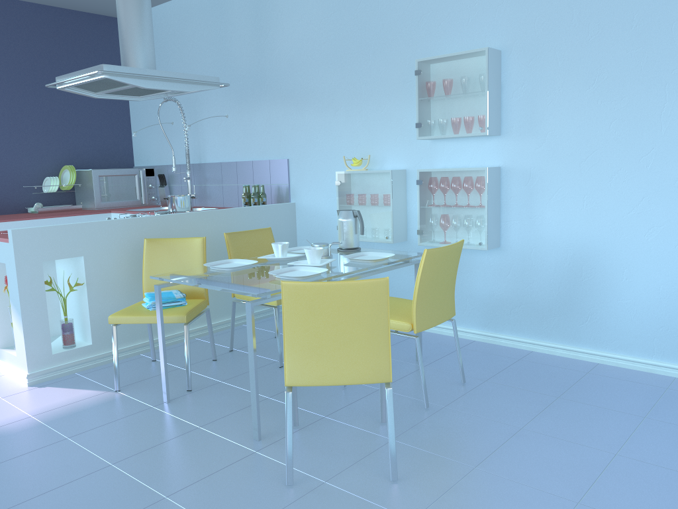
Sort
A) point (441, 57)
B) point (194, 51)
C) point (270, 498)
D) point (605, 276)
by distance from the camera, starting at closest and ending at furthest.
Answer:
point (270, 498) → point (605, 276) → point (441, 57) → point (194, 51)

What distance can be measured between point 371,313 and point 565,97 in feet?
5.93

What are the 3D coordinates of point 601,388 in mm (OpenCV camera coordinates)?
(1210, 618, 2705)

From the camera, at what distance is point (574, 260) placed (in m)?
3.07

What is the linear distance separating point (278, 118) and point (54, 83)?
4.96ft

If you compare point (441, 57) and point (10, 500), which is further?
point (441, 57)

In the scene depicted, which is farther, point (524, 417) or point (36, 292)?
point (36, 292)

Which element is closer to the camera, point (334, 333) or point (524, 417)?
point (334, 333)

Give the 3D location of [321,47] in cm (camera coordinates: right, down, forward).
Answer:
(-12, -141, 399)

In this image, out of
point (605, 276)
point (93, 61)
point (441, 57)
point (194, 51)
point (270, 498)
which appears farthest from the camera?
point (93, 61)

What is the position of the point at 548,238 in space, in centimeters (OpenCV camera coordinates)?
(112, -9, 314)

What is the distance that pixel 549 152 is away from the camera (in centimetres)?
308

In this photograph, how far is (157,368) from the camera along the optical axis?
3191 millimetres

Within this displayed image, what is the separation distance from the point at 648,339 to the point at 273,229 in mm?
2462

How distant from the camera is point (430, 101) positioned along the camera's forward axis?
332cm

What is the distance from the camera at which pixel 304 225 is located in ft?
14.2

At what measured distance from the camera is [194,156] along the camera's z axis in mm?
5083

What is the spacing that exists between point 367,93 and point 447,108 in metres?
0.73

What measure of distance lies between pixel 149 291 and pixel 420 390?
60.4 inches

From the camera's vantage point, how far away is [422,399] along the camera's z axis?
2.65 meters

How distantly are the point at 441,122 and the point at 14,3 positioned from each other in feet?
12.6

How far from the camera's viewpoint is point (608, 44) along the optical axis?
9.27ft

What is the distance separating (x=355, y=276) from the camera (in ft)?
8.83
